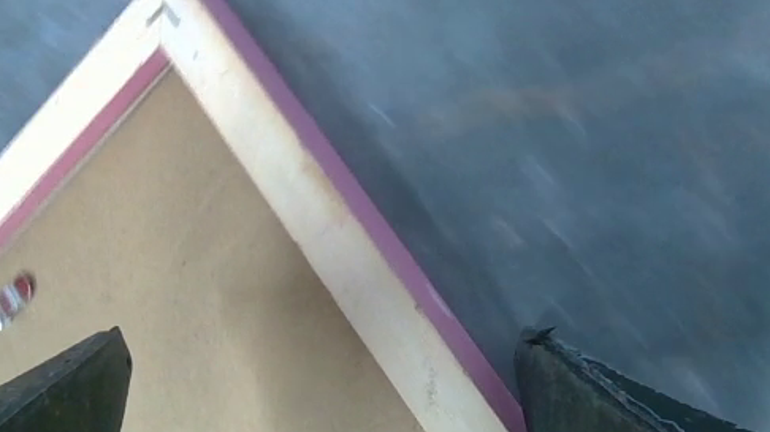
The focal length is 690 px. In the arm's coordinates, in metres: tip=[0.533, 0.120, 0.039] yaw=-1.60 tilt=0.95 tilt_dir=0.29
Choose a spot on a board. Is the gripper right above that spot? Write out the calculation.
Board: at (135, 253)
Where the gripper would land: (356, 335)
Offset right in the image ≈ -0.068 m
Offset up in the image ≈ 0.021 m
Image right, in the arm's axes = (cos(yaw), sin(yaw)) = (cos(-1.60), sin(-1.60)) = (-0.029, -1.000)
Image up, in the arm's axes = (-sin(yaw), cos(yaw)) = (1.000, -0.029)
Move = offset right × image right + offset up × image up = -0.068 × (-0.029, -1.000) + 0.021 × (1.000, -0.029) = (0.023, 0.067) m
Target = tip + move = (0.533, 0.120) + (0.023, 0.067) = (0.556, 0.187) m
Distance to move = √(0.023² + 0.067²) = 0.071 m
Lined up (within 0.02 m)? 0.071 ≥ 0.02, so no
